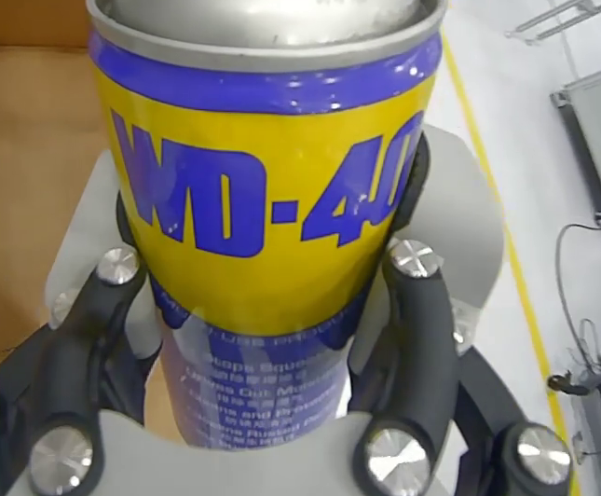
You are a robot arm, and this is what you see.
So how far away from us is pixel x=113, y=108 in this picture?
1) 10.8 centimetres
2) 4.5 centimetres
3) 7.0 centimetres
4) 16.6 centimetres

3

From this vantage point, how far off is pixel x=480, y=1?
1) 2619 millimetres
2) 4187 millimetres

1

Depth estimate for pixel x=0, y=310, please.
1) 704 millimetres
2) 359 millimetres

2

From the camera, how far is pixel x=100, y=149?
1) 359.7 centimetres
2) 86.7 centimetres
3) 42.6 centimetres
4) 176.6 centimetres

3

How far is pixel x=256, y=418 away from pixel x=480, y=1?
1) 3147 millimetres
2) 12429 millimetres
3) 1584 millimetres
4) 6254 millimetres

1

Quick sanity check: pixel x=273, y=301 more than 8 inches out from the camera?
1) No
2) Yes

1

